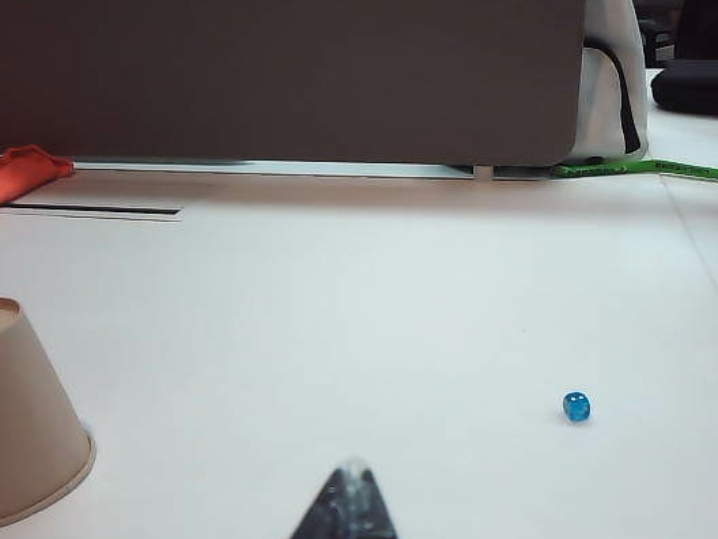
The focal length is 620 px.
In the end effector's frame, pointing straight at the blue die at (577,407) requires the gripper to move down.
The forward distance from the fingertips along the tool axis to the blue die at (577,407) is 18 cm.
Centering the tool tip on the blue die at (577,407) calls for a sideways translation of 10 cm right.
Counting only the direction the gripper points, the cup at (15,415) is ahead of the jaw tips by 14 cm.
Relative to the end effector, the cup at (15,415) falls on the left.
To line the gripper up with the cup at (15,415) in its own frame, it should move 18 cm left and 15 cm down.
